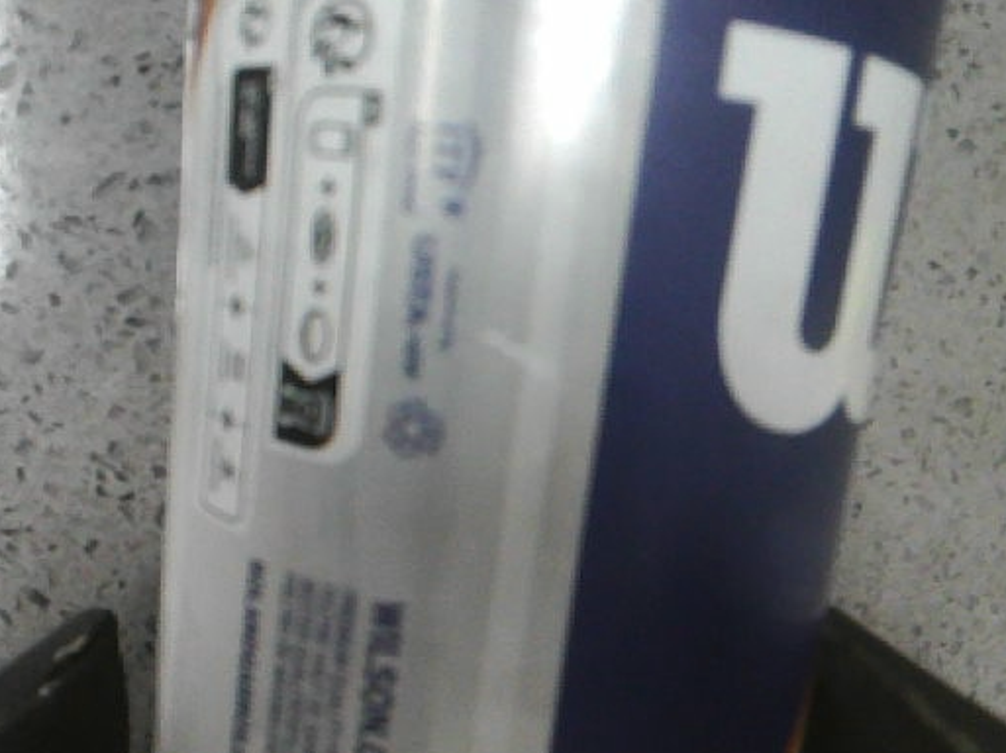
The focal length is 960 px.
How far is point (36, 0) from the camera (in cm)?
12.2
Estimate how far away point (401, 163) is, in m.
0.068
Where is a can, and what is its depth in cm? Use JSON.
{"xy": [540, 232], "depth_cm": 6.8}
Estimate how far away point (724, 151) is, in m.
0.070
